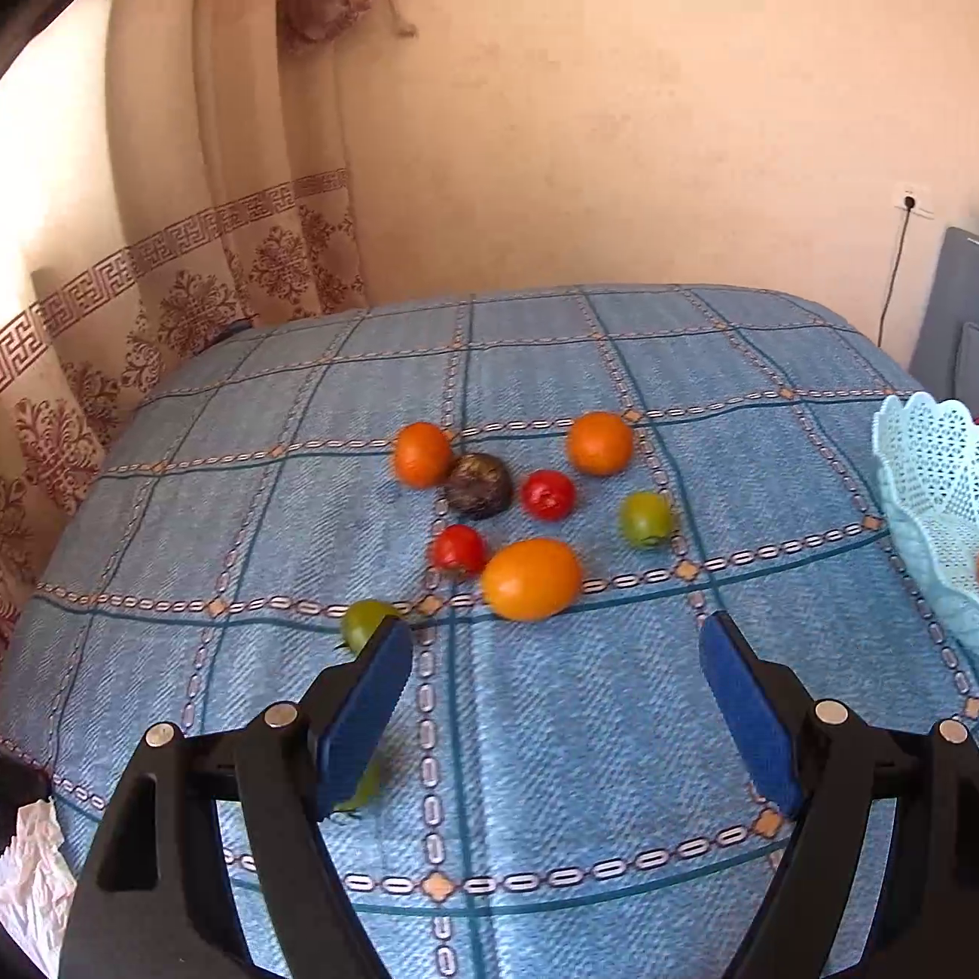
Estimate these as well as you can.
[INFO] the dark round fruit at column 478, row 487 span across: 3.7 centimeters
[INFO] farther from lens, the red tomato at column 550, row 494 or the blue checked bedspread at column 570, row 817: the red tomato
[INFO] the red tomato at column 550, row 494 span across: 2.8 centimeters
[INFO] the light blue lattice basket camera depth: 23.1 centimeters
